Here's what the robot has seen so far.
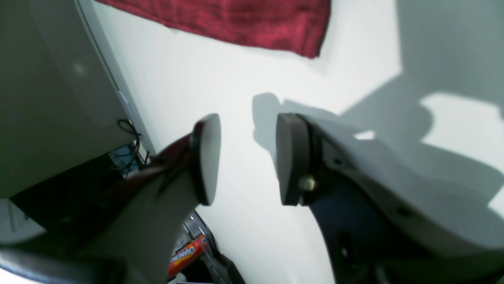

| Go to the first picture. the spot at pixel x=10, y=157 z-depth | 550mm. |
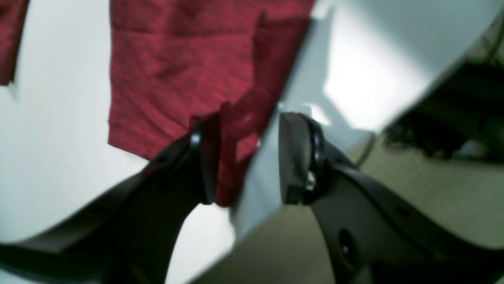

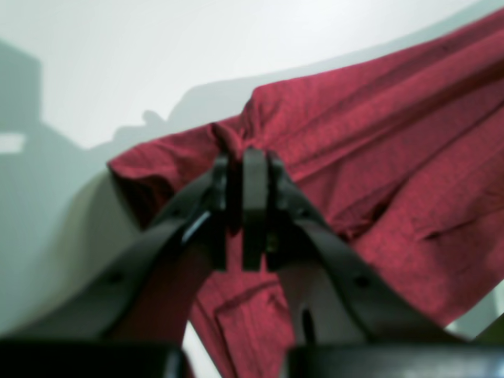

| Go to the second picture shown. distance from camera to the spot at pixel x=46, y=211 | 262mm. |
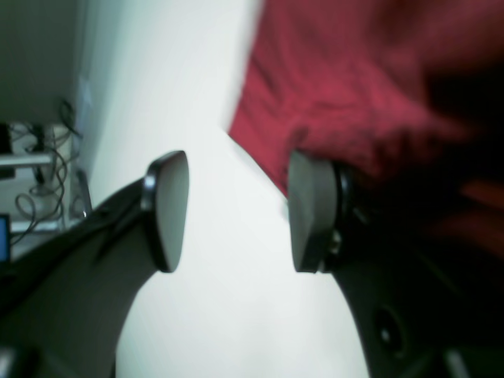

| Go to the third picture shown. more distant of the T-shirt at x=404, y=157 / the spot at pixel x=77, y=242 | The T-shirt at x=404, y=157. |
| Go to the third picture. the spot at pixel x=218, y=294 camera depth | 192mm. |
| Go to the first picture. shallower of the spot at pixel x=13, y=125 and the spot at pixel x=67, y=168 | The spot at pixel x=13, y=125. |
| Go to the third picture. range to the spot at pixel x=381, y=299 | 59mm. |
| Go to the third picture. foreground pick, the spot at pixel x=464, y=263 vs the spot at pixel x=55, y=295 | The spot at pixel x=55, y=295. |
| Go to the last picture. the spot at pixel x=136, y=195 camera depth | 86mm. |
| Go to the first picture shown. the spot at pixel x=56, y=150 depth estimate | 618mm. |
